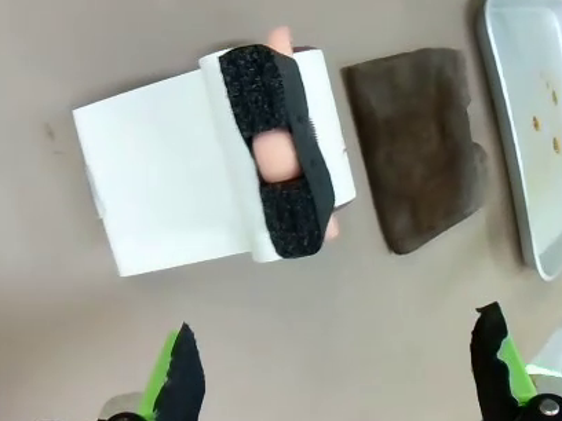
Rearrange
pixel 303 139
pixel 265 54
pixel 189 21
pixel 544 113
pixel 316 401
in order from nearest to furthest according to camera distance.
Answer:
pixel 265 54 < pixel 303 139 < pixel 189 21 < pixel 316 401 < pixel 544 113

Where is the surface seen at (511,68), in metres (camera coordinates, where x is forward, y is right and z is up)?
(0.556, 0.286, 0.173)

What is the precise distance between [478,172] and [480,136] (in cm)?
5.7

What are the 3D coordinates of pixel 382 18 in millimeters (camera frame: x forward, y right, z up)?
(422, 91, 173)

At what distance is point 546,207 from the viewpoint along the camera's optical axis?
604 mm

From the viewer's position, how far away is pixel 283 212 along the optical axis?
18.5 centimetres

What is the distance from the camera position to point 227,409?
0.33 metres

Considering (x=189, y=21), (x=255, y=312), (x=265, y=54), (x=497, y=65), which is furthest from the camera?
(x=497, y=65)

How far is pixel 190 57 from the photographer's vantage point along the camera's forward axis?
315 mm

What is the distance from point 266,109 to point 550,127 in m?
0.58

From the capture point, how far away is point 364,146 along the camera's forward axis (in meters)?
0.41

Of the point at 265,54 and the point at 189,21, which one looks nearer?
the point at 265,54

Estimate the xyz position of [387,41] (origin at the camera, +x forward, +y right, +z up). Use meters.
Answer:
(0.425, 0.096, 0.151)

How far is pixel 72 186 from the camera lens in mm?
273

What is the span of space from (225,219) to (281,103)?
0.10 m

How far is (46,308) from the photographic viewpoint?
0.866 feet

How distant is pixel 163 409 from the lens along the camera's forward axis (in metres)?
0.11

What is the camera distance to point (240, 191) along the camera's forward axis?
24.9 cm

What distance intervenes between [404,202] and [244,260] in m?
0.16

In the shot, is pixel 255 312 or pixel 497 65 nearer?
pixel 255 312

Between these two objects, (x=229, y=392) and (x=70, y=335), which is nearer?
(x=70, y=335)

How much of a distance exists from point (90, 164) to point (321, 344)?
0.22m

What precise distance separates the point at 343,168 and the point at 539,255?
0.41 m
